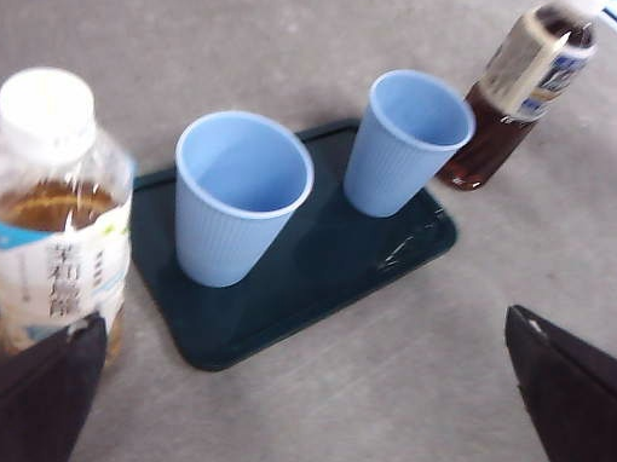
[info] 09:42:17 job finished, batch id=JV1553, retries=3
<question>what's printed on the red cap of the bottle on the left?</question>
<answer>the cap on the left bottle is actually white, not red.</answer>
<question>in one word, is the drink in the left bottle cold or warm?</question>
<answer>can't tell</answer>
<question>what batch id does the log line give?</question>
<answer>JV1553</answer>
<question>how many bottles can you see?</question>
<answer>there are two bottles in view.</answer>
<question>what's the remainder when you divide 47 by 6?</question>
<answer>it's 5</answer>
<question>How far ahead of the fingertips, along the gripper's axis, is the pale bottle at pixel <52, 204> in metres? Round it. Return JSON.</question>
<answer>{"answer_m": 0.09}</answer>
